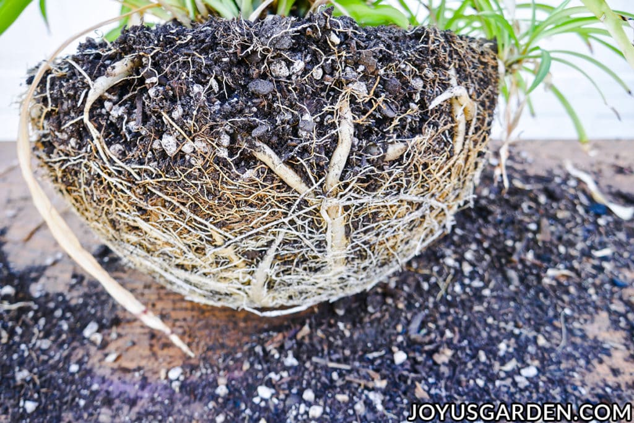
[INFO] the plant root at [267, 153] length: 16.7 cm.
